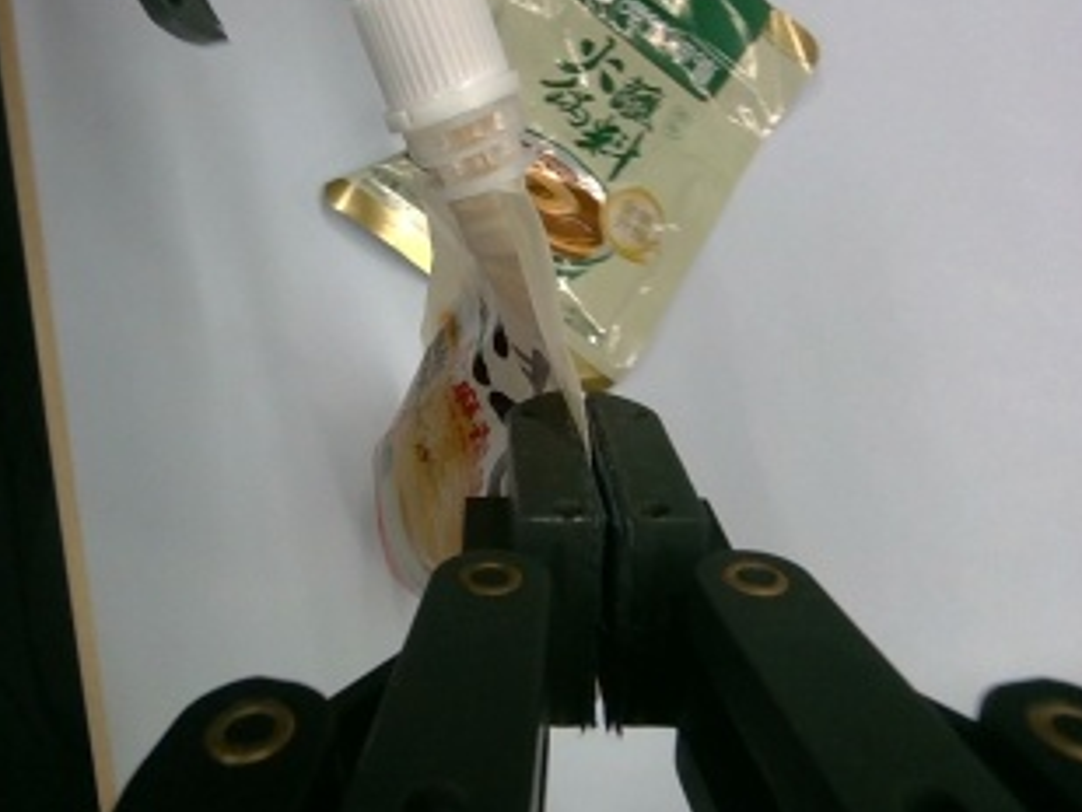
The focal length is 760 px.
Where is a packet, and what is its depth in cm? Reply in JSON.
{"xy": [663, 71], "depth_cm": 30.7}
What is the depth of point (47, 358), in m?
0.250
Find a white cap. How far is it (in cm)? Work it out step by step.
Position in the image: (425, 29)
Edge pixels: (373, 66), (493, 26)
Apparent span = √((493 − 373)² + (66 − 26)²) = 126 px
Real span ≈ 1.6 cm
Distance = focal length × real span / apparent span = 760 × 1.6 / 126 = 9.7 cm
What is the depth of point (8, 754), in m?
0.246
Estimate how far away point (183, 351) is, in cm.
25.7
